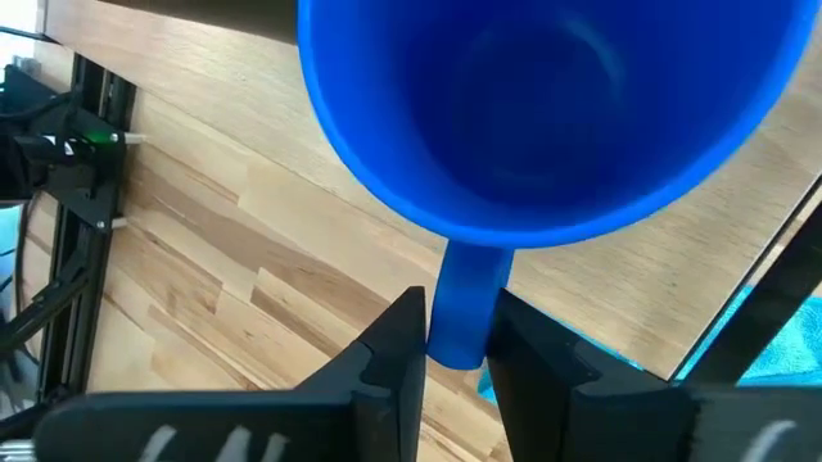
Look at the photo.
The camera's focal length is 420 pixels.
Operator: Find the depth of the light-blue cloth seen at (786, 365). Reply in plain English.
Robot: The light-blue cloth seen at (786, 365) lies at roughly 9.9 inches from the camera.
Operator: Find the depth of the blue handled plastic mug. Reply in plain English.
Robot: The blue handled plastic mug lies at roughly 5.1 inches from the camera.
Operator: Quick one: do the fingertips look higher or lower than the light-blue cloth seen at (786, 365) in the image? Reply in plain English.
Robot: The fingertips are higher in the image.
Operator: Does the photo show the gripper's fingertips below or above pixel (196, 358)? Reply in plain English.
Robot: In the photo, the gripper's fingertips are above pixel (196, 358).
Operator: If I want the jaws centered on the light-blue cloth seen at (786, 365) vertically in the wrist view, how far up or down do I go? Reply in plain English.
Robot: In tool coordinates, the vertical delta from the gripper's pointing axis to the light-blue cloth seen at (786, 365) is 4.3 inches down.
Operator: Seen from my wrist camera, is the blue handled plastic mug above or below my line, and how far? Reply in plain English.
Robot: In the gripper frame, the vertical correction needed to align with the blue handled plastic mug is 1.7 inches up.
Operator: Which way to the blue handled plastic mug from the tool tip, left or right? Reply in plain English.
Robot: From the hand's current position, the blue handled plastic mug is to the right.
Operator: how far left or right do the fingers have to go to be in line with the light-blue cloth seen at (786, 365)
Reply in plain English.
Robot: The arm's lateral step to align the jaws with the light-blue cloth seen at (786, 365) is 8.5 inches right.
